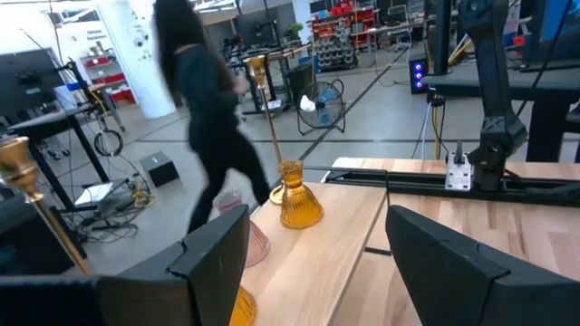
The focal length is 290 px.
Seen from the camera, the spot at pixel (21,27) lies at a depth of 368.6cm.
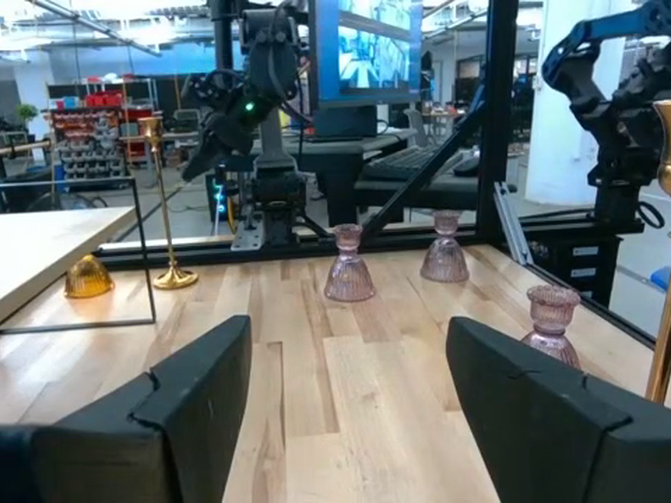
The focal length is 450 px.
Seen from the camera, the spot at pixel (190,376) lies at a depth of 7.2cm.
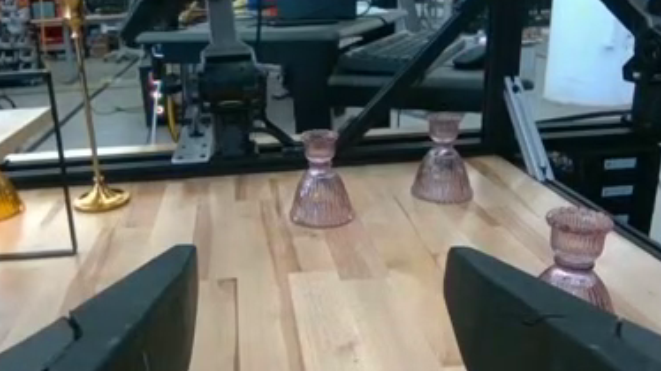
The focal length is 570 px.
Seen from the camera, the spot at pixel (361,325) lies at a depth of 41.7cm.
